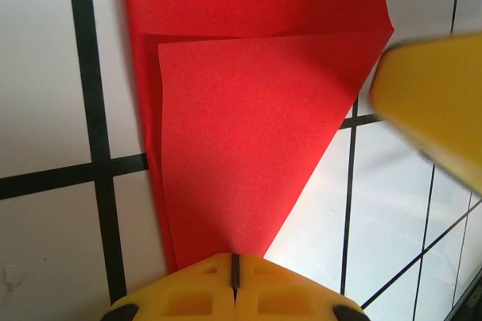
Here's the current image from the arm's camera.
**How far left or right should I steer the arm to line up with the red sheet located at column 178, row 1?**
Approximately 0.013m left.

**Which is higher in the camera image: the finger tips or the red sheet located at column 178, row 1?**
The red sheet located at column 178, row 1 is higher in the camera image.

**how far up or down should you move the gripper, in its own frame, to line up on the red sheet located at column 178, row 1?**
It's 0.072m up.

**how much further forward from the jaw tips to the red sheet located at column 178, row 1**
0.010m in the pointing direction.

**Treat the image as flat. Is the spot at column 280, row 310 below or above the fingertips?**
In the image, the spot at column 280, row 310 is below the fingertips.

